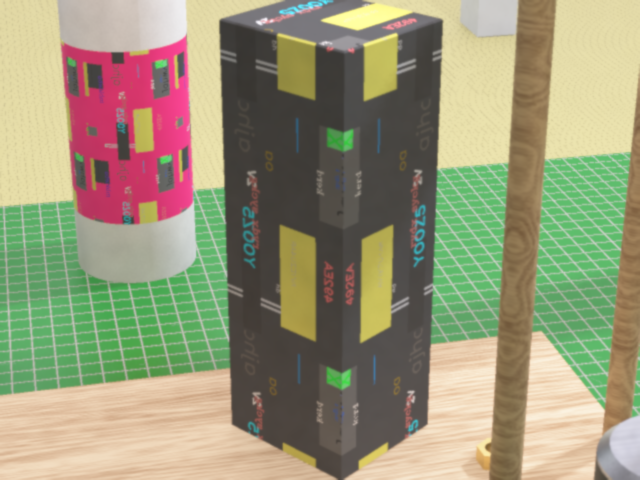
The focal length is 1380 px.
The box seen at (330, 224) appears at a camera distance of 61.2 centimetres.
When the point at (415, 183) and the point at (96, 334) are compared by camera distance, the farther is the point at (96, 334).
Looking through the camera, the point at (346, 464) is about 66.3 centimetres away.
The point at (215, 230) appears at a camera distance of 93.5 centimetres.
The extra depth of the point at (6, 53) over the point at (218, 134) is 52.8 centimetres.
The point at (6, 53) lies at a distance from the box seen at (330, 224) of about 301.3 centimetres.
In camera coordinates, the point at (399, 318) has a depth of 66.2 centimetres.
